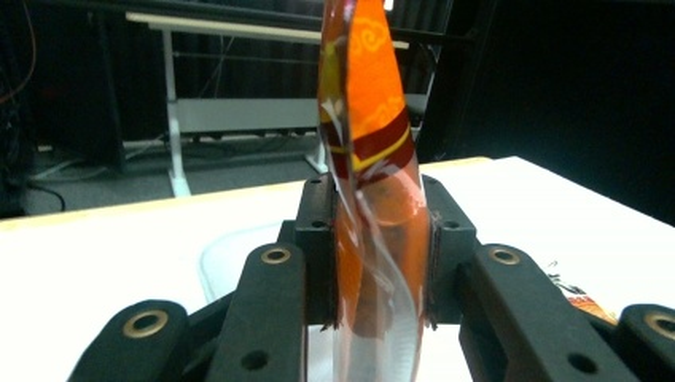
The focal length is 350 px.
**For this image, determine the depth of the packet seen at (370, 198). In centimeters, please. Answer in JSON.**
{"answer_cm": 7.1}

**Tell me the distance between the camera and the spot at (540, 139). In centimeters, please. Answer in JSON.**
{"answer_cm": 124.7}

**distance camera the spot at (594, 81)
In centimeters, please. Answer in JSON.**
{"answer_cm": 107.6}

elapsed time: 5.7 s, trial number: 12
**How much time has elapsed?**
The elapsed time is 5.7 s.

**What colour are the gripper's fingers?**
The gripper's fingers are black or very dark grey.

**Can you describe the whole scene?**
A gripper holds a shiny, partly clear package upright in the middle of the view, over a bright white table. Another printed item lies on the table to the right. Behind the table are a dark room, a grey floor with cables and a light-coloured table frame.

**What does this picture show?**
A dark two-fingered gripper is holding a shiny plastic packet above a white tabletop.

